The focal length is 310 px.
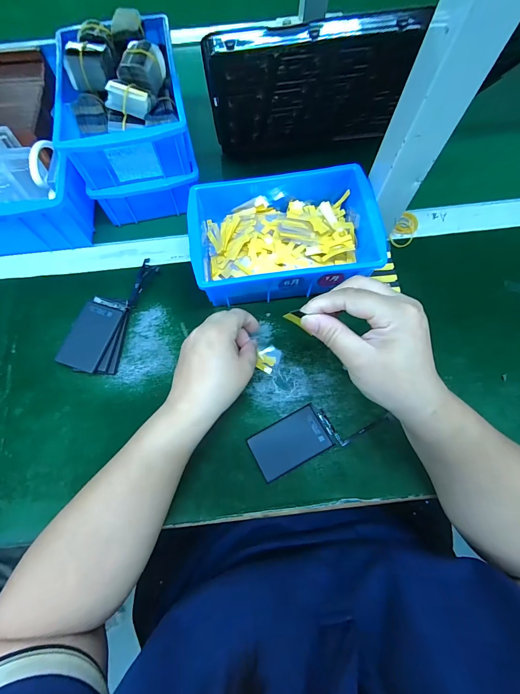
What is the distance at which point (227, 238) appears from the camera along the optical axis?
1.209 feet

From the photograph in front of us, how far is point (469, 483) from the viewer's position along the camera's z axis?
250 millimetres

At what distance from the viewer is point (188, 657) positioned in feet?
0.626

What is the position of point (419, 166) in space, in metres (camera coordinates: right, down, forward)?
(0.153, -0.173, 0.305)

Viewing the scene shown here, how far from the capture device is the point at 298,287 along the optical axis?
0.350 metres

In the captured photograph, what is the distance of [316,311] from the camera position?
0.784 ft

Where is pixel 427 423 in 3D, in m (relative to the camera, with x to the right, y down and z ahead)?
(0.118, 0.054, 0.225)

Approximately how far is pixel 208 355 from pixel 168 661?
204mm

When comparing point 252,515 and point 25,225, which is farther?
point 25,225

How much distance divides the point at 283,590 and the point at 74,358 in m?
0.292

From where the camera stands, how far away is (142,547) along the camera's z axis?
0.252 metres

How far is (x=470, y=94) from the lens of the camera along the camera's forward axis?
0.246 m

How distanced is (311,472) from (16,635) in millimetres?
249

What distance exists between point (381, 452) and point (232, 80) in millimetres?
384

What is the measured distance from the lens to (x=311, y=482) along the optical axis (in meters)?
0.311

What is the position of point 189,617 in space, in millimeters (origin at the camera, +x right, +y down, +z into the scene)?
(-49, 190, 217)

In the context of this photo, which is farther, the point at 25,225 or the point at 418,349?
the point at 25,225

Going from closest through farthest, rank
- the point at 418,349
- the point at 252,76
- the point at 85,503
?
the point at 418,349 → the point at 85,503 → the point at 252,76

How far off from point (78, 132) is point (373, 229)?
34.3 cm

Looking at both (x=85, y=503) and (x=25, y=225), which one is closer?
(x=85, y=503)

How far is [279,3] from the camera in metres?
0.639

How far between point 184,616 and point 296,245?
35.4cm

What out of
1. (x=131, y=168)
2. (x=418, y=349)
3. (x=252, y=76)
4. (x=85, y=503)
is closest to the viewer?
(x=418, y=349)
